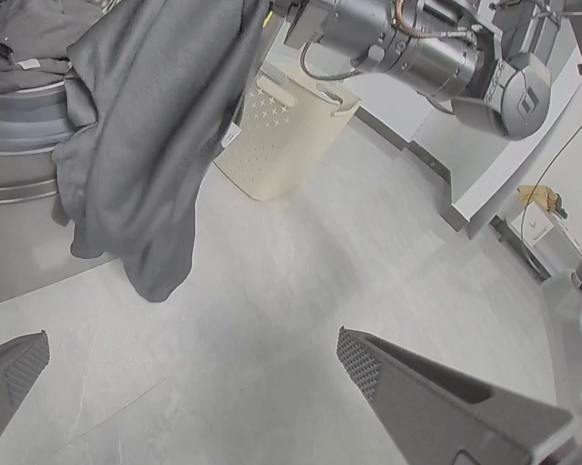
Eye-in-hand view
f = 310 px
[request] Work out how far the surface at <52, 329> is from the camera's viewpoint. Reply in plain English.
[reply] 366 millimetres from the camera.
[request] Camera-to-surface at <81, 411> range? Reply in plain English.
[reply] I'd estimate 333 millimetres.
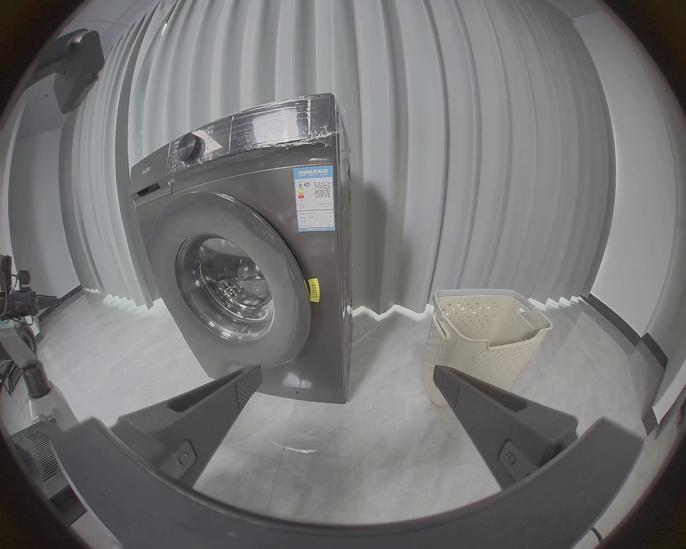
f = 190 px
[request] Work out how far the surface at <228, 360> is from the camera's viewpoint. Reply in plain English.
[reply] 527 millimetres from the camera.
[request] Camera-to-surface at <186, 227> range? Reply in plain English.
[reply] I'd estimate 346 millimetres.
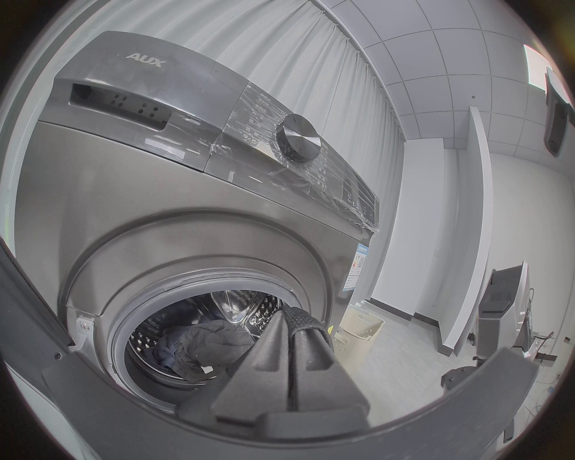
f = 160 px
[request] Work out how far the surface at <191, 154> is from the camera's viewpoint. Reply in plain English.
[reply] 111 millimetres from the camera.
[request] Camera-to-surface at <237, 151> range? Reply in plain English.
[reply] I'd estimate 131 millimetres.
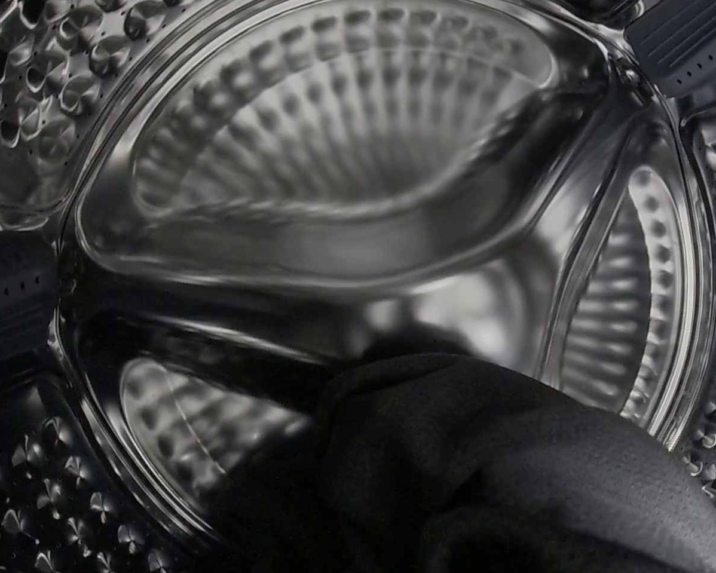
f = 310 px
[request] Work out how far the surface at <202, 171> is from the camera's viewpoint. Reply in plain English.
[reply] 167 millimetres from the camera.
[request] Camera-to-surface at <156, 232> range? Reply in plain English.
[reply] I'd estimate 166 millimetres.
